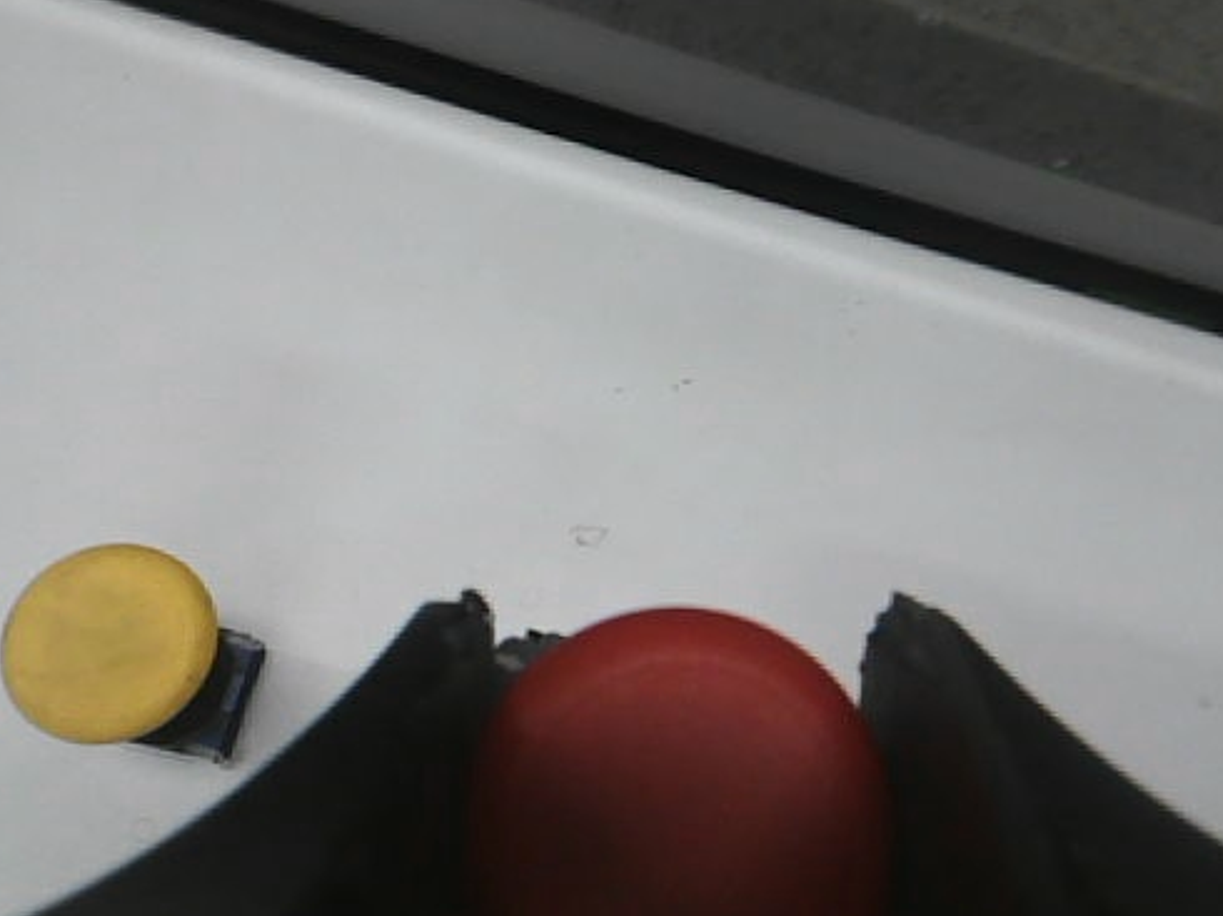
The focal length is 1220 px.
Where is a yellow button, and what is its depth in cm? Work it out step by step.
Location: (111, 637)
Edge pixels: (109, 545), (109, 740)
Span in pixels = 740 − 545 = 195 px
True span ≈ 3.6 cm
Distance from the camera = focal length × true span ÷ span in pixels = 1220 × 3.6 ÷ 195 = 22.5 cm
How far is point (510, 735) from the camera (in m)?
0.107
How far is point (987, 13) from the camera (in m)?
0.291
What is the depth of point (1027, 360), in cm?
37.3
